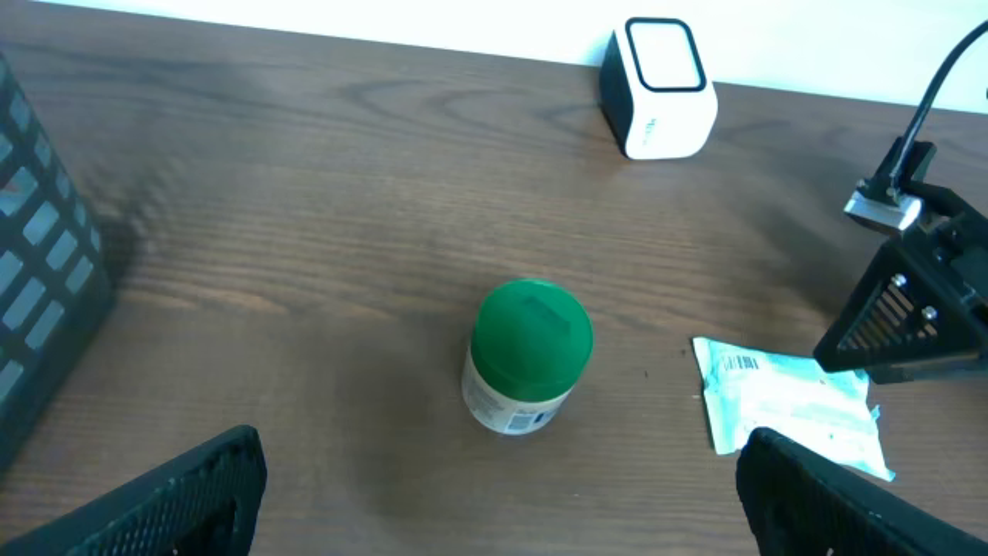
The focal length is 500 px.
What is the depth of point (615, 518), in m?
0.30
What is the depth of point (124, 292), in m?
0.34
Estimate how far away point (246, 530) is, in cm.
9.4
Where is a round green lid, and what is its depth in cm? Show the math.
Pixel: (533, 332)
Edges: (504, 394), (557, 286)
Apparent span = sqrt((557 - 504)**2 + (394 - 286)**2) = 120 px
Real span ~ 6.8 cm
Distance = focal length * real span / apparent span = 500 * 6.8 / 120 = 28.3 cm
